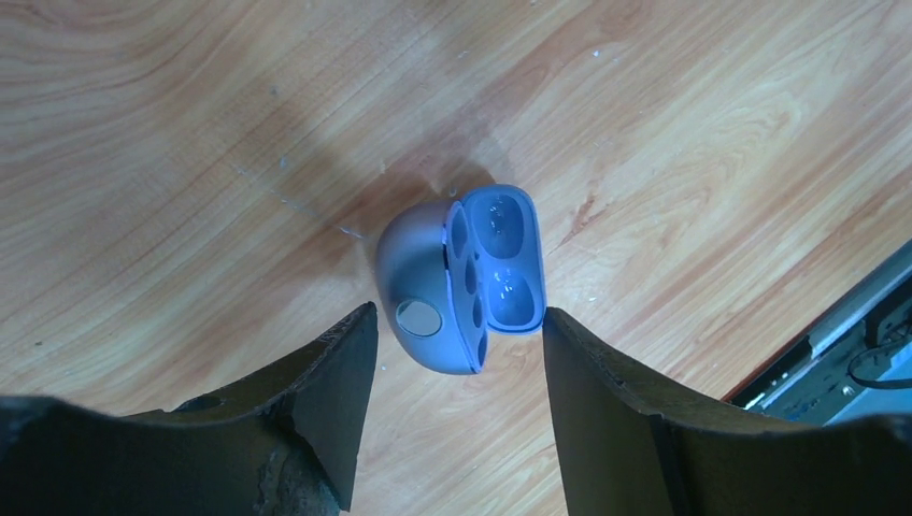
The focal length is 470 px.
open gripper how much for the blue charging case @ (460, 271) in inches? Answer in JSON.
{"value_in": 2.1}

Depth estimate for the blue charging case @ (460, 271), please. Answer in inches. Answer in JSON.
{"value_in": 5.5}

